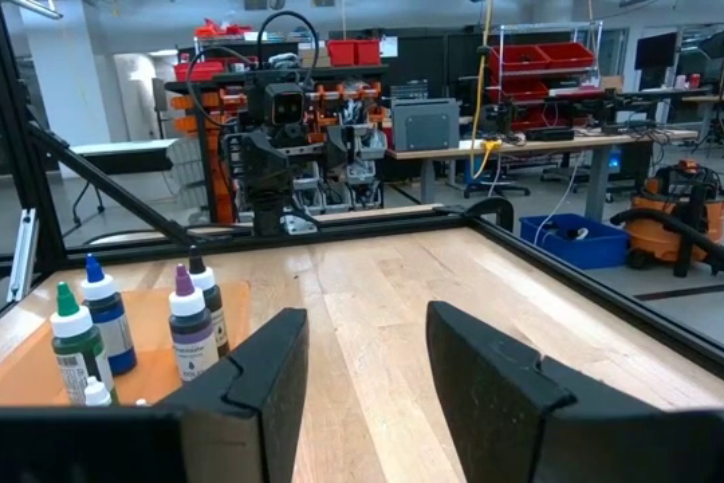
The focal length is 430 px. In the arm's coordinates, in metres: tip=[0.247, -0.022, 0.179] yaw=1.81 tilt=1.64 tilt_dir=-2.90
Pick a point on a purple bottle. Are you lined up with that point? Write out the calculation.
Purple bottle: at (192, 329)
Going straight down, the gripper lands: below the picture
Offset right in the picture ≈ -0.134 m
Offset up in the picture ≈ 0.225 m
Picture right, in the arm's axes = (cos(yaw), sin(yaw)) = (cos(1.81), sin(1.81)) = (-0.237, 0.972)
Picture up, in the arm's axes = (-sin(yaw), cos(yaw)) = (-0.972, -0.237)
Move = offset right × picture right + offset up × picture up = -0.134 × (-0.237, 0.972) + 0.225 × (-0.972, -0.237) = (-0.187, -0.184) m
Goal = tip + move = (0.247, -0.022) + (-0.187, -0.184) = (0.060, -0.206) m
Length of the move = √((-0.187)² + (-0.184)²) = 0.262 m
Lined up (within 0.02 m)? 0.262 ≥ 0.02, so no
